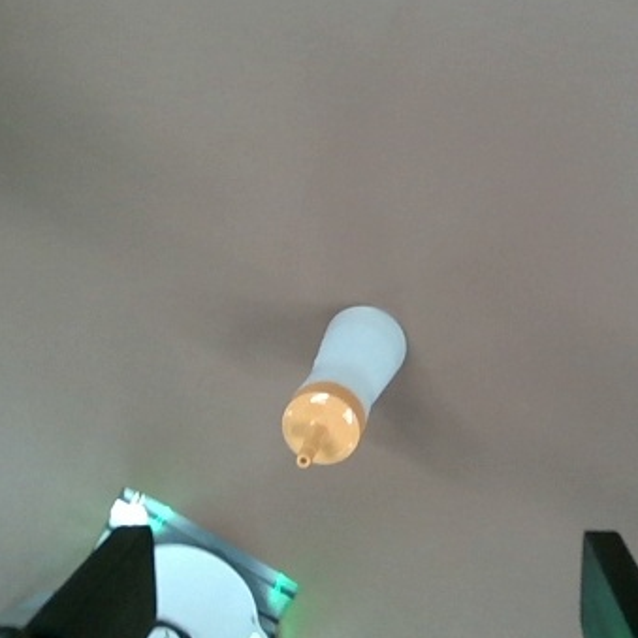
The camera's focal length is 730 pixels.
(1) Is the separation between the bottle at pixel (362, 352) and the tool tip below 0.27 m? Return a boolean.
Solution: False
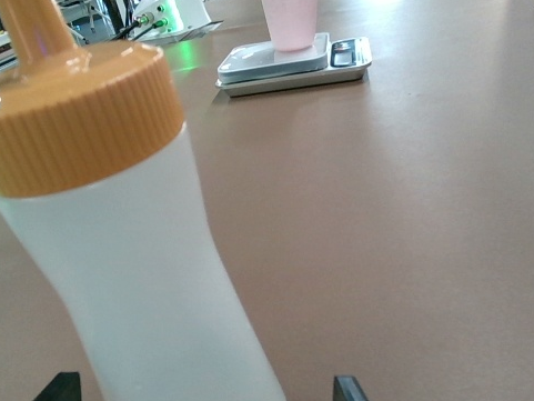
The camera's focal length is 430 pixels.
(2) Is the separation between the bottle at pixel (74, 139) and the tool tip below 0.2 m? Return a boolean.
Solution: True
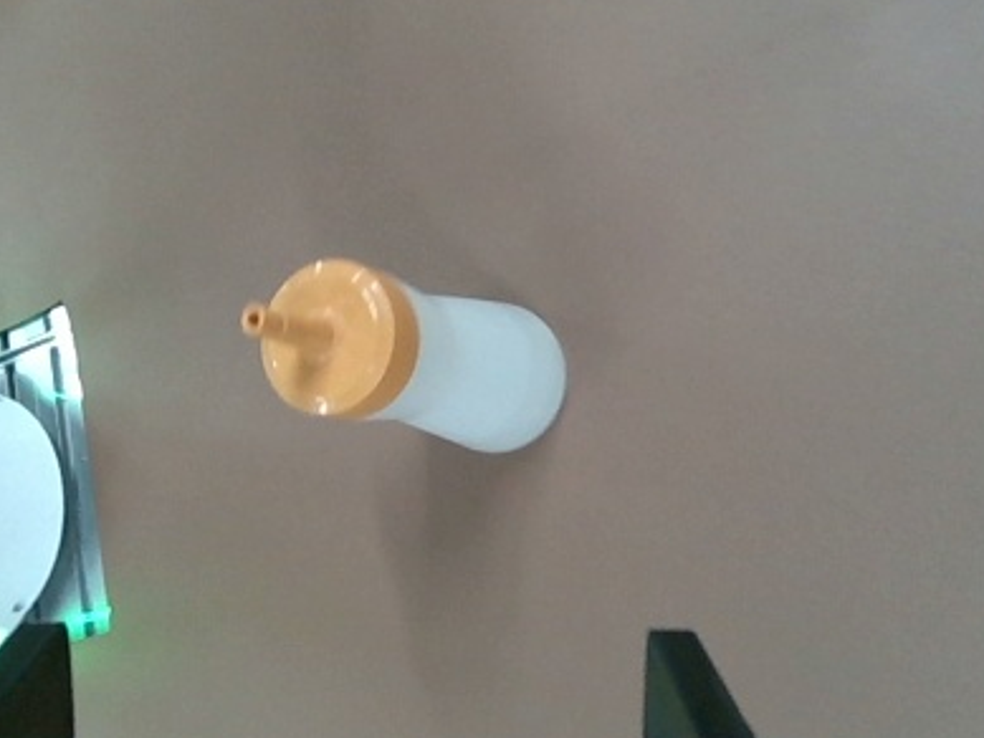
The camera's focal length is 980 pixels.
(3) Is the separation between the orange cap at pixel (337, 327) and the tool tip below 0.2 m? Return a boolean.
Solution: True
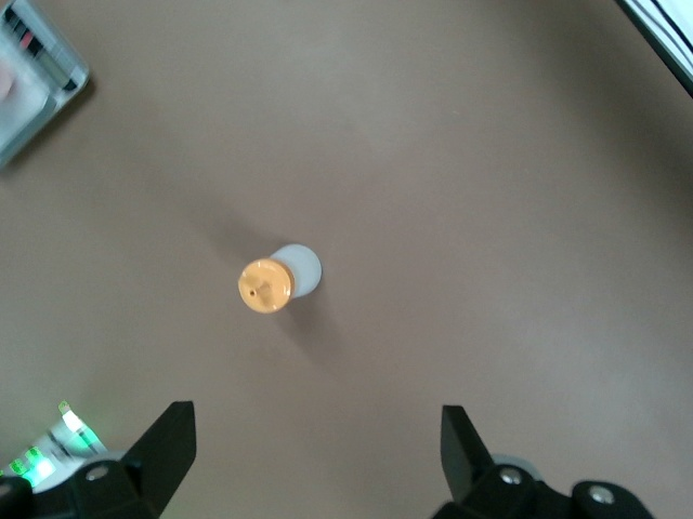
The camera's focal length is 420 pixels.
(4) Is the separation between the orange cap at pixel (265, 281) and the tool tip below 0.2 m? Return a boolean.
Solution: False
